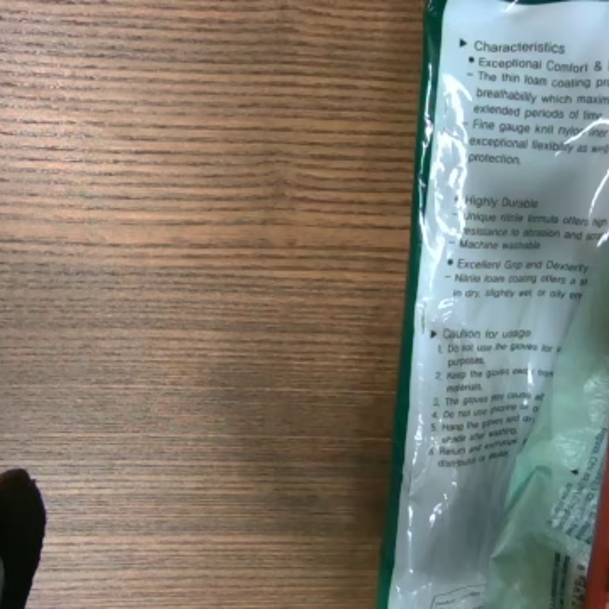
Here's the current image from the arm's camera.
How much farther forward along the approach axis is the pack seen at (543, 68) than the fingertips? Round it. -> Moving straight along its axis, the tool tip reaches the level of the pack seen at (543, 68) after 6 cm.
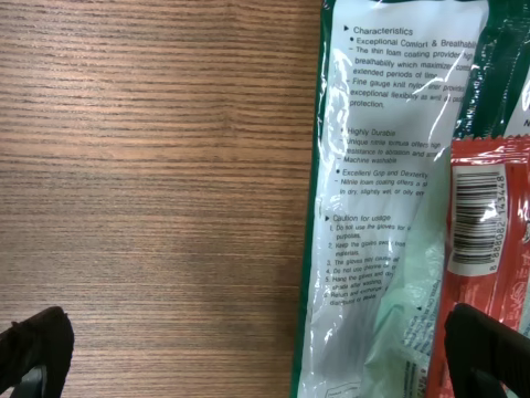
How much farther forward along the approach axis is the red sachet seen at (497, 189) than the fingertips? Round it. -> Moving straight along its axis, the tool tip reaches the level of the red sachet seen at (497, 189) after 2 cm.
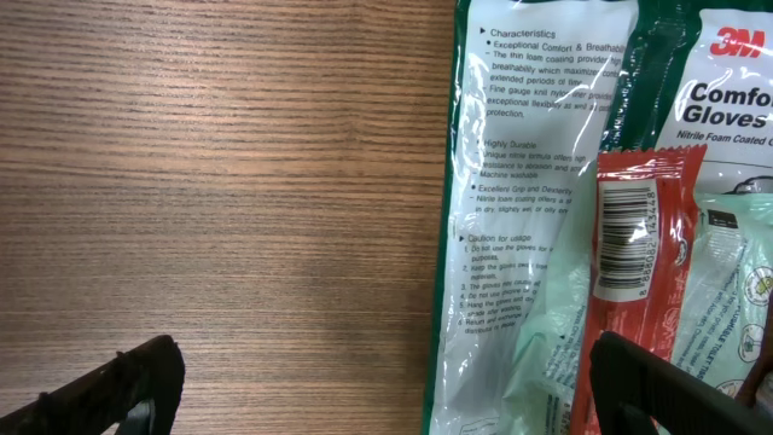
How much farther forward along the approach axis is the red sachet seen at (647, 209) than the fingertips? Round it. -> Moving straight along its axis, the tool tip reaches the level of the red sachet seen at (647, 209) after 2 cm.
